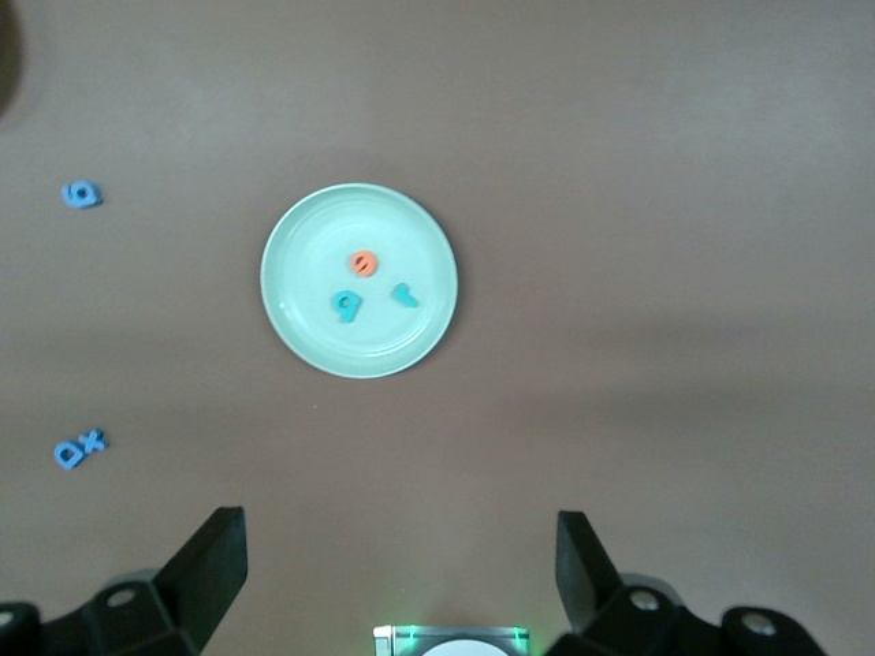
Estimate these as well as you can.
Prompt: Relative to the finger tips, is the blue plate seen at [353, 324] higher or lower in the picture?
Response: Higher.

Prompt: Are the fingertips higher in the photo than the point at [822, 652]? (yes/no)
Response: Yes.

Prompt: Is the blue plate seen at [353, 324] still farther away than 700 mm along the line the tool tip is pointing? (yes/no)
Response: No.

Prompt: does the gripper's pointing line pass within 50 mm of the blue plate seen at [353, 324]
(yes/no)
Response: No.

